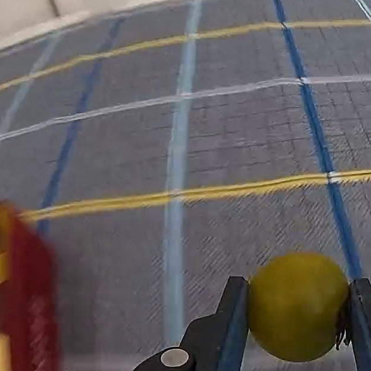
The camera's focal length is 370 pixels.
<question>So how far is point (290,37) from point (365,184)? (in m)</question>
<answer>0.204</answer>
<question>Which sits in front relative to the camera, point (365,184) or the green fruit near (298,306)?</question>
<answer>green fruit near (298,306)</answer>
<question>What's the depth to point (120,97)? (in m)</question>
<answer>0.344</answer>
